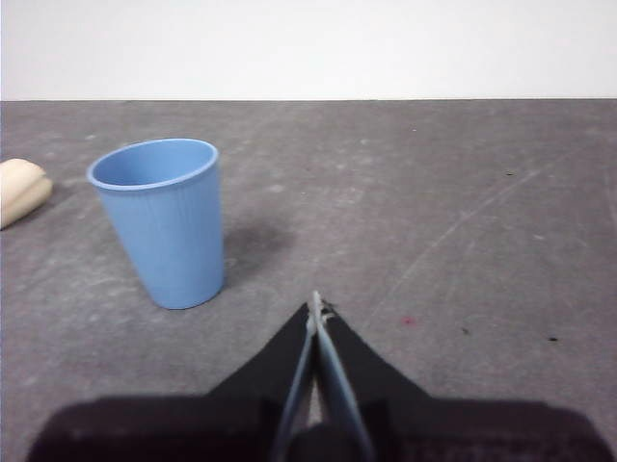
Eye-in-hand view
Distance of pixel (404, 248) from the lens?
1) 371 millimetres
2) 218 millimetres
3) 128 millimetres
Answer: 1) 371 millimetres
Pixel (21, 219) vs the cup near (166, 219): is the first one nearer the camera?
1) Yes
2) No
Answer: 2) No
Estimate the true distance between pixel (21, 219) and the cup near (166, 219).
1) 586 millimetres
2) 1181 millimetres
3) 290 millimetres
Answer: 3) 290 millimetres
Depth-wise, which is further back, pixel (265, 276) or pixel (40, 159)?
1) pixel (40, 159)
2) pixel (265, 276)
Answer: 1) pixel (40, 159)
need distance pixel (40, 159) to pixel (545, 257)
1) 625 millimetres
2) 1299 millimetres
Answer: 1) 625 millimetres
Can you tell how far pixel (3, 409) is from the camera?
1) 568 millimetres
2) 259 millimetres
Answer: 2) 259 millimetres
